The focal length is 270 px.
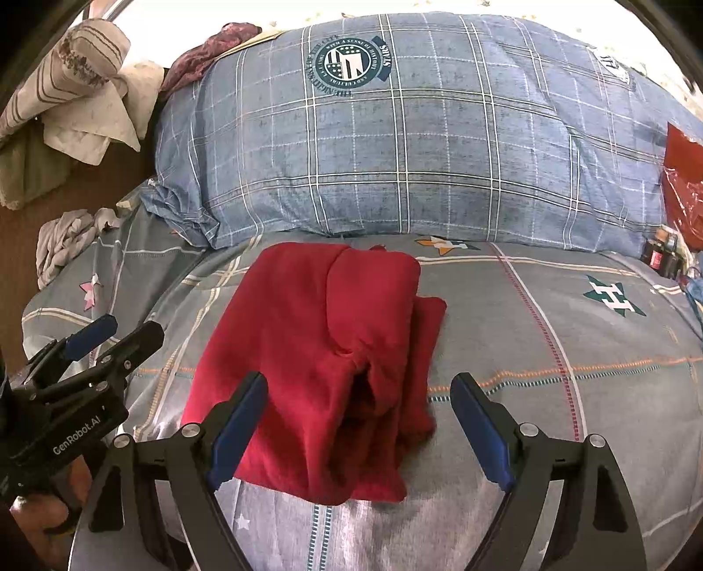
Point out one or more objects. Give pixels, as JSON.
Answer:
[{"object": "red garment", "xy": [317, 352]}]

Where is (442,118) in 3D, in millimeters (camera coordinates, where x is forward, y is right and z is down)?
(306, 120, -242)

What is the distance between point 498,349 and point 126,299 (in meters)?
0.544

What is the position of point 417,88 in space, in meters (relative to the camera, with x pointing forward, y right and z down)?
(0.297, 0.088, -0.290)

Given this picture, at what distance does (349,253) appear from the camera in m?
0.229

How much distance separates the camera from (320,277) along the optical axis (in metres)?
0.214

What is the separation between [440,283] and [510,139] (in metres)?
0.240

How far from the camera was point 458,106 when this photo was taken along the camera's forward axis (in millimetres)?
291

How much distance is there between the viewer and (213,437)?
6.6cm

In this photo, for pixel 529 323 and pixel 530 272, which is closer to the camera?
pixel 529 323

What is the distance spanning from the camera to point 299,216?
41.8 centimetres

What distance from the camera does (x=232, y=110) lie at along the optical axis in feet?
1.193

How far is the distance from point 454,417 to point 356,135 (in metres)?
0.369

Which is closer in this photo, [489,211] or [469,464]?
[469,464]

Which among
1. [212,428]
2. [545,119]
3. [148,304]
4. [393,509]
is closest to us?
[212,428]

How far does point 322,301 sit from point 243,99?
16.35 inches

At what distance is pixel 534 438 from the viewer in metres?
0.060

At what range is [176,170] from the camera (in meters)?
0.393
